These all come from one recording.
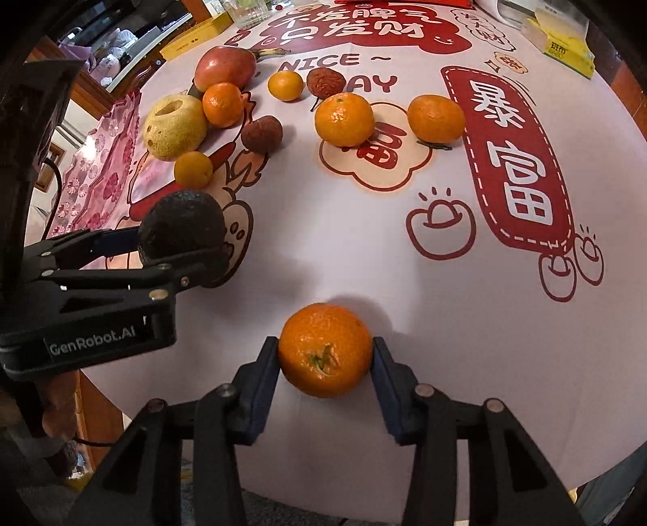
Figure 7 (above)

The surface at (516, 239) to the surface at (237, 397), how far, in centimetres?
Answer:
Roughly 17.0 cm
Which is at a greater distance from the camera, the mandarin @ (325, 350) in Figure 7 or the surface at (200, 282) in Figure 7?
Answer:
The surface at (200, 282) in Figure 7
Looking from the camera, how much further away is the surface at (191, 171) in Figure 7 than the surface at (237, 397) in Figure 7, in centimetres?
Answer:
Roughly 8.8 cm
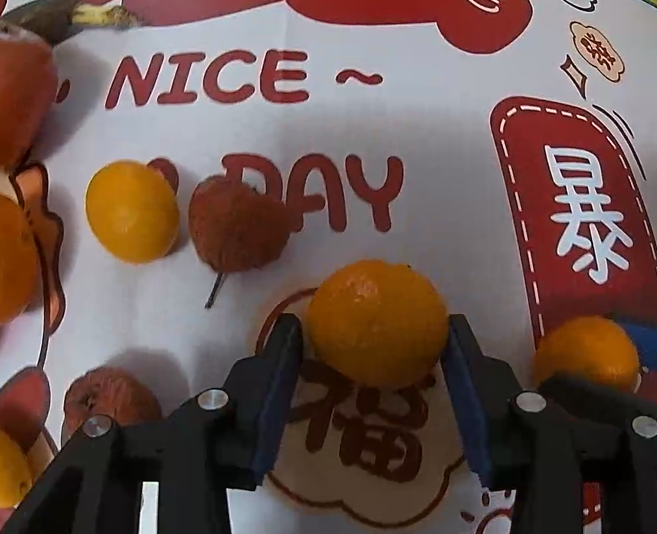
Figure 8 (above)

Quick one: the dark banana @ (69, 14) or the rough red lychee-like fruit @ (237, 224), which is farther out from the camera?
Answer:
The dark banana
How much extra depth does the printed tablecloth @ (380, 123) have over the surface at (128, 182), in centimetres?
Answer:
Roughly 4.7 cm
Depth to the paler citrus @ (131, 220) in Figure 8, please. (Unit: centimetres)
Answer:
Roughly 11.1 cm
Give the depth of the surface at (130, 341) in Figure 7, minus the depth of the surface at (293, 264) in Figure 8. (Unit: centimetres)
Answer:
-7.1 cm
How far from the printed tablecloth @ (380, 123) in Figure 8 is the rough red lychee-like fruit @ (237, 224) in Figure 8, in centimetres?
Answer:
Roughly 8.0 cm
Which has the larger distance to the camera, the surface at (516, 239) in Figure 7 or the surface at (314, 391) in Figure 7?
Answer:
The surface at (516, 239) in Figure 7
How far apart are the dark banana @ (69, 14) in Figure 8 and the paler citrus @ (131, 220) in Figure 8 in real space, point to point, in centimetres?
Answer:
Roughly 13.6 cm
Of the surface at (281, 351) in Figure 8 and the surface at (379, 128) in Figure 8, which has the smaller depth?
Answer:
The surface at (281, 351) in Figure 8
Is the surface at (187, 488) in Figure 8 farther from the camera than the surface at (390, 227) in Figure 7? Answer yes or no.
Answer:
No
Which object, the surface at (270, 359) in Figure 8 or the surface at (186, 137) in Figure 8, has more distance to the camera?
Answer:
The surface at (186, 137) in Figure 8
